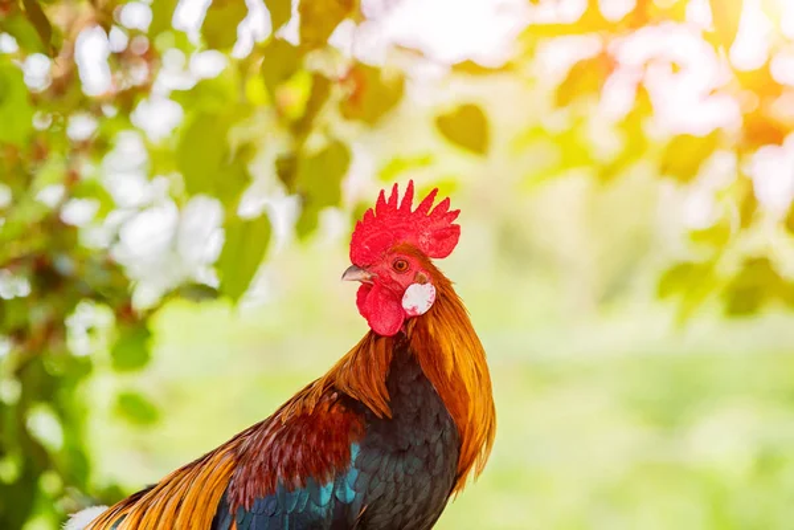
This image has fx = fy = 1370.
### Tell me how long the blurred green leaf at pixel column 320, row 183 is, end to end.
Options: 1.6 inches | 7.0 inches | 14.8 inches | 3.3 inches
3.3 inches

